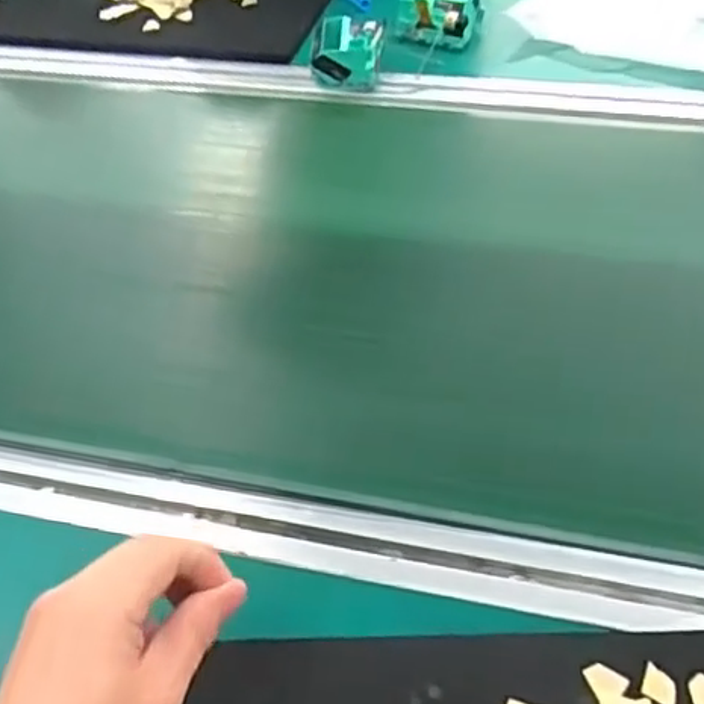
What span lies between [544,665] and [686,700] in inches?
2.37

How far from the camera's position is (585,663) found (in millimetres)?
384

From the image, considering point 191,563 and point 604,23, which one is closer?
point 191,563

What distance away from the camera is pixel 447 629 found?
1.342ft

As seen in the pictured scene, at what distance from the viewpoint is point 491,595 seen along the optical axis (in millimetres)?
420

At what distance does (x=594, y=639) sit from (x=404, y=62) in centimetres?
59.4

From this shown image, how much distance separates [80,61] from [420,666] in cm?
68.5

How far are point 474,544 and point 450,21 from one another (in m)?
0.509

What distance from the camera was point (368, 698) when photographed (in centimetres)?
38.5

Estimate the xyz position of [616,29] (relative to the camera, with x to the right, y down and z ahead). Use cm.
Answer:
(24.8, -30.2, 78.4)

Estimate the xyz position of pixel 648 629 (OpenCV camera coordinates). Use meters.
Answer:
(0.135, 0.126, 0.393)

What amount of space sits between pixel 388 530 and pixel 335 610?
0.071m

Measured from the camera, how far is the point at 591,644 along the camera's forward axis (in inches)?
15.40

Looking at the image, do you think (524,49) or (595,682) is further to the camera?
(524,49)

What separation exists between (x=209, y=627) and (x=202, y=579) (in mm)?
20

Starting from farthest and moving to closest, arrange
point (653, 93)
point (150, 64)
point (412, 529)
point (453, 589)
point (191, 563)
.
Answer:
point (150, 64) → point (653, 93) → point (412, 529) → point (453, 589) → point (191, 563)

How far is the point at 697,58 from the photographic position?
744 millimetres

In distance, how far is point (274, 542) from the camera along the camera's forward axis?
459 millimetres

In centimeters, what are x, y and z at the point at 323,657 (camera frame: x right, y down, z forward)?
(-1.3, 13.9, 39.9)

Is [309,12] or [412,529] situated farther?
[309,12]

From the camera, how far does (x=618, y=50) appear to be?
0.773 meters

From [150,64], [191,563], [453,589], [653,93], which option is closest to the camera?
[191,563]

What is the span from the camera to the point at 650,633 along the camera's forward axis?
39.0 centimetres
